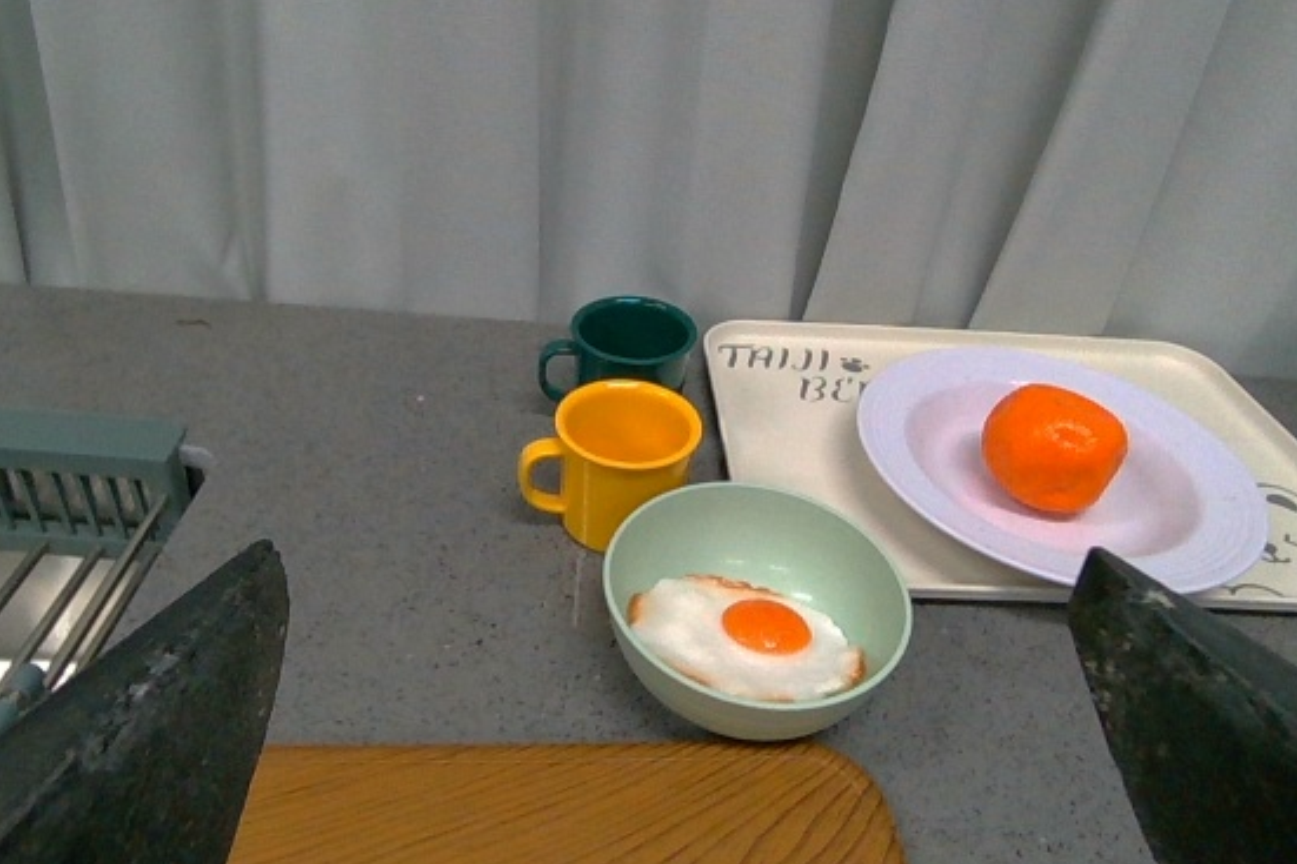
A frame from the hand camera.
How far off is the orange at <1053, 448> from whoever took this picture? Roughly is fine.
Around 51 centimeters.
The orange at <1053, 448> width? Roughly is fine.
7 centimeters or so.
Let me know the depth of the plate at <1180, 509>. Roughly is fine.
About 55 centimeters.
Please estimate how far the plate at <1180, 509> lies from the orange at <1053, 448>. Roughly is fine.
Estimated: 11 centimeters.
